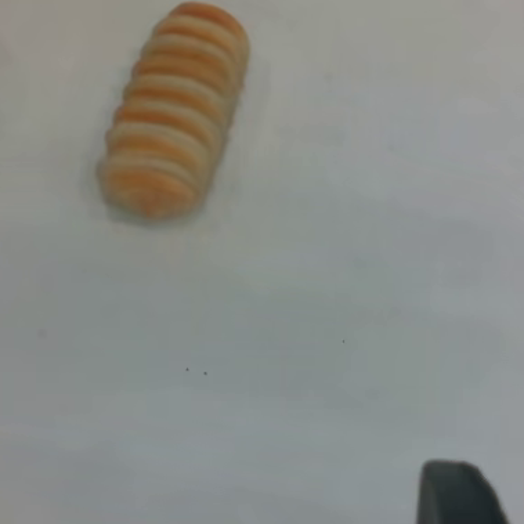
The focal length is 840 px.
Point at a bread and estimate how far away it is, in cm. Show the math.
Location: (166, 138)
Opposite edges: (124, 90), (227, 131)
Size in pixels = √((227 - 124)² + (131 - 90)²) = 111 px
True size ≈ 6.3 cm
Distance = focal length × true size / size in pixels = 840 × 6.3 / 111 = 47.7 cm
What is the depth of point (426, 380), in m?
0.452
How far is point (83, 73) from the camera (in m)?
0.522
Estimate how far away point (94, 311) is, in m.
0.452
